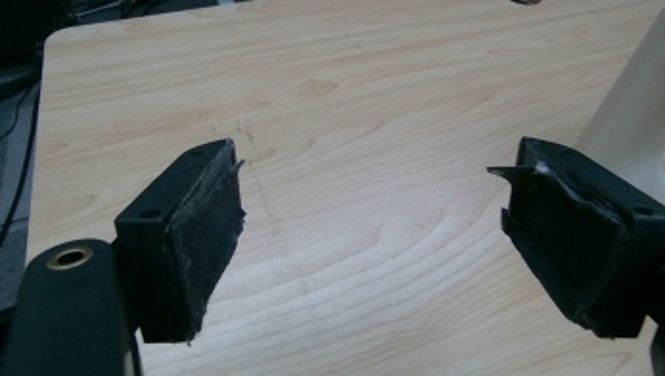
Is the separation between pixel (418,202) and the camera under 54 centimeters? Yes
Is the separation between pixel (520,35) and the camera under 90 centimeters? Yes
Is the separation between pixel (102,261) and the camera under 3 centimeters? No
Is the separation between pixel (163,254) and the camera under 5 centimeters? No
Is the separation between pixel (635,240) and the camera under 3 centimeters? No
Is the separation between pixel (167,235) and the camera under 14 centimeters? Yes
